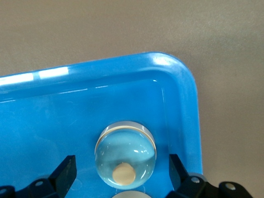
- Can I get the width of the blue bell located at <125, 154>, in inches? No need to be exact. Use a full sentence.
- The true width of the blue bell located at <125, 154> is 2 inches.
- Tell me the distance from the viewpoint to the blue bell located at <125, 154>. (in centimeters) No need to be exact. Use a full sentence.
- The blue bell located at <125, 154> appears at a camera distance of 14 centimeters.
